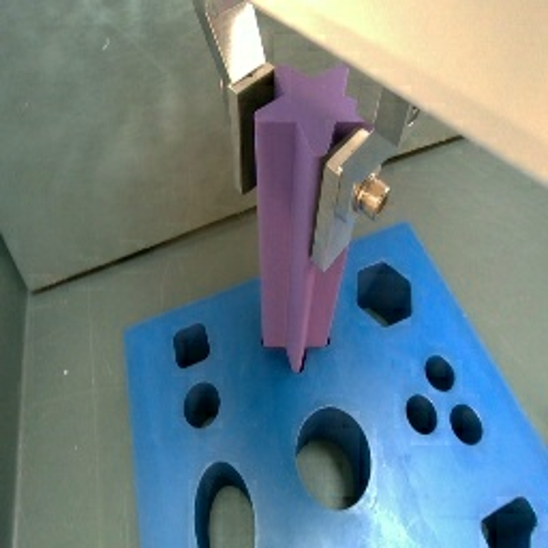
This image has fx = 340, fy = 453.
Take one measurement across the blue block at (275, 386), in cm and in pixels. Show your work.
True size ≈ 24.0 cm
Opposite edges: (129, 386), (506, 386)
Apparent size = 506 - 129 = 377 px
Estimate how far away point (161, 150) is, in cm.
31.4
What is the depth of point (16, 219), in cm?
29.2
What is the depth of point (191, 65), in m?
0.309
